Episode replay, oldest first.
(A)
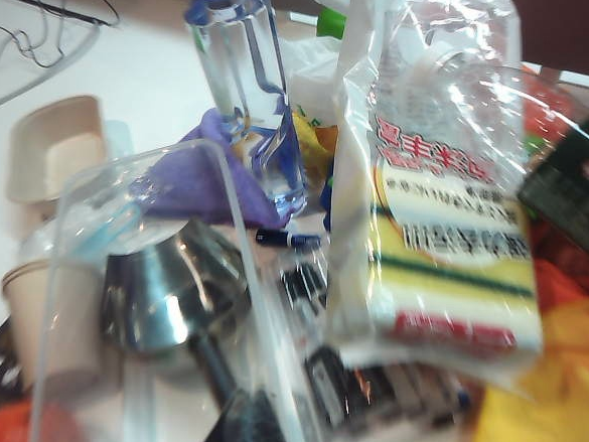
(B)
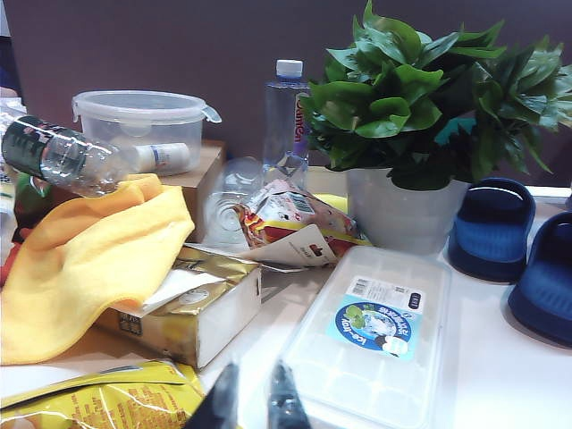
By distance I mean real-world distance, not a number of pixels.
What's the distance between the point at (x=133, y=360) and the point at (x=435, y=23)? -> about 23.2 inches
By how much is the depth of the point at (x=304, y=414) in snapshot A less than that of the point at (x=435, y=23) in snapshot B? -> 10.5 inches
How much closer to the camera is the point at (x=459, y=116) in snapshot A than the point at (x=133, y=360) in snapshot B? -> 2.4 inches
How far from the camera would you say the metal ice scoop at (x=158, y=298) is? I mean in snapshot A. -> about 13.3 inches
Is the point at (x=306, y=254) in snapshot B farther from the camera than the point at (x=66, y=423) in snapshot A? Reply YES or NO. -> YES
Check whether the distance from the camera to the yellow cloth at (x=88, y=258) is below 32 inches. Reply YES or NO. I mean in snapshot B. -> YES
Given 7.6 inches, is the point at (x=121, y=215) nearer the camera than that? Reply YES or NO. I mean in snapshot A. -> NO
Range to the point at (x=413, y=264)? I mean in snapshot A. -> about 9.5 inches
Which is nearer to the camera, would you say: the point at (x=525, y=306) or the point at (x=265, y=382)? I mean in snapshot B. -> the point at (x=265, y=382)
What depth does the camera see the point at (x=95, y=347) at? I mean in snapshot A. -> about 14.0 inches
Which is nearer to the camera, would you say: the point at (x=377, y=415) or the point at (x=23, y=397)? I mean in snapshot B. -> the point at (x=23, y=397)
